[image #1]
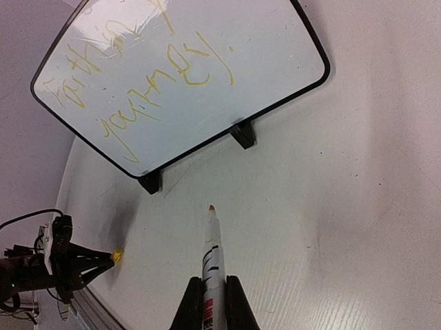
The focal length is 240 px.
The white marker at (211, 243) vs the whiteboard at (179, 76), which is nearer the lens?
Comparing how far the white marker at (211, 243) and the whiteboard at (179, 76) are from the camera, the nearer is the white marker.

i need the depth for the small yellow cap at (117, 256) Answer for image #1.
From the look of it, the small yellow cap at (117, 256) is 13.9 inches from the camera.

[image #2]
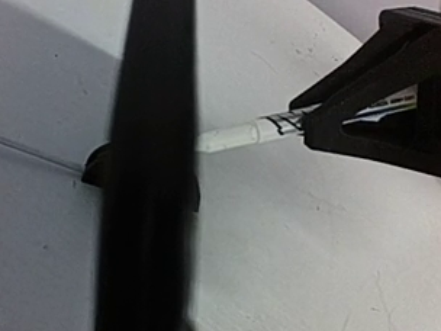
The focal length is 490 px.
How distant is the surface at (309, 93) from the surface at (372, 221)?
As the crow flies, the surface at (372, 221) to the surface at (309, 93) is 9.6 inches.

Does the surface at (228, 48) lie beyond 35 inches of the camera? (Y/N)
N

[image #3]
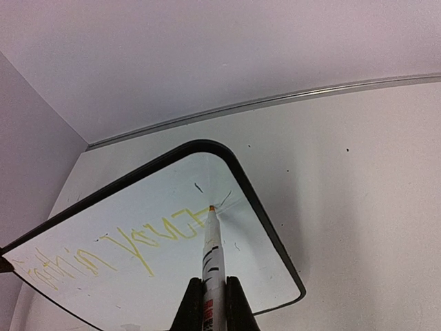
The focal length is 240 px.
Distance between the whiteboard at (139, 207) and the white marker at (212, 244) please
Between the whiteboard at (139, 207) and the white marker at (212, 244), the distance is 2.3 inches.

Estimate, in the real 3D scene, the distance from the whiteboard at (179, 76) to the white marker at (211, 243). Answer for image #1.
The real-world distance between the whiteboard at (179, 76) and the white marker at (211, 243) is approximately 6.9 inches.

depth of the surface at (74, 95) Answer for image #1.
The distance between the camera and the surface at (74, 95) comes out to 9.5 inches.

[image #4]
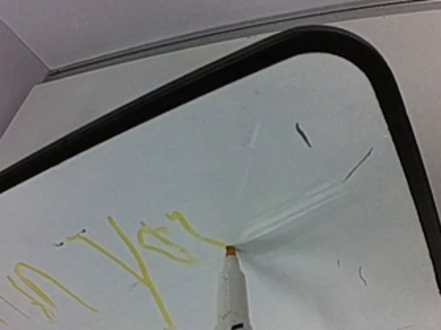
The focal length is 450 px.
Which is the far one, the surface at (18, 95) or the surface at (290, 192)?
Of the surface at (18, 95) and the surface at (290, 192), the camera is farther from the surface at (18, 95).

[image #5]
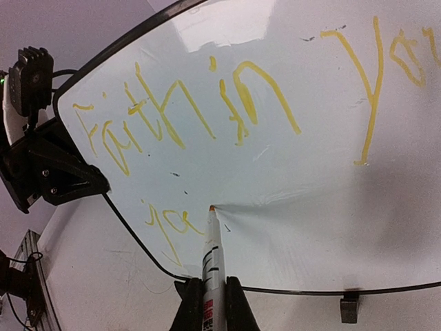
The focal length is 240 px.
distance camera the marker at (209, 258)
In this image, the depth of the marker at (209, 258) is roughly 4.1 inches.

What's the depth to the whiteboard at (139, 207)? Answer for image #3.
The whiteboard at (139, 207) appears at a camera distance of 5.7 inches.

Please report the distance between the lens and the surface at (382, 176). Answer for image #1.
From the look of it, the surface at (382, 176) is 6.8 inches from the camera.

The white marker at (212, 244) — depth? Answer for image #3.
The white marker at (212, 244) is at a depth of 4.5 inches.

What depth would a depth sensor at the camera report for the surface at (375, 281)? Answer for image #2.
From where the picture was taken, the surface at (375, 281) is about 14.7 inches away.

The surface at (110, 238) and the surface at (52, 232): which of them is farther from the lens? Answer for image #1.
Of the surface at (110, 238) and the surface at (52, 232), the more distant from the viewpoint is the surface at (110, 238).

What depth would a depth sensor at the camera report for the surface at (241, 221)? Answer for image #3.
Seen from the camera, the surface at (241, 221) lies at a depth of 6.0 inches.

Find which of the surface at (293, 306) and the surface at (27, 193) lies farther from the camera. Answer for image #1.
Of the surface at (293, 306) and the surface at (27, 193), the one sitting further away is the surface at (27, 193).

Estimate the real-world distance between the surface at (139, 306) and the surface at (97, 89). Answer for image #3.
The actual distance between the surface at (139, 306) and the surface at (97, 89) is close to 22.7 inches.

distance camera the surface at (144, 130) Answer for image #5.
The camera sees the surface at (144, 130) at a depth of 5.2 inches.

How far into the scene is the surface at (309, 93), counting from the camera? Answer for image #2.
The surface at (309, 93) has a depth from the camera of 8.2 inches.

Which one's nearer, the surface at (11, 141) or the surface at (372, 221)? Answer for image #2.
Out of the surface at (11, 141) and the surface at (372, 221), closest to the camera is the surface at (11, 141).

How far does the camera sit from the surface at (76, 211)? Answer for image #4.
The photo places the surface at (76, 211) at a depth of 5.7 inches.

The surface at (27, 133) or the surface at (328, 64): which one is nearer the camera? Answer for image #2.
Of the surface at (27, 133) and the surface at (328, 64), the lower depth value goes to the surface at (27, 133).

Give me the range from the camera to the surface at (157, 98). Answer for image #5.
From the look of it, the surface at (157, 98) is 4.7 inches from the camera.

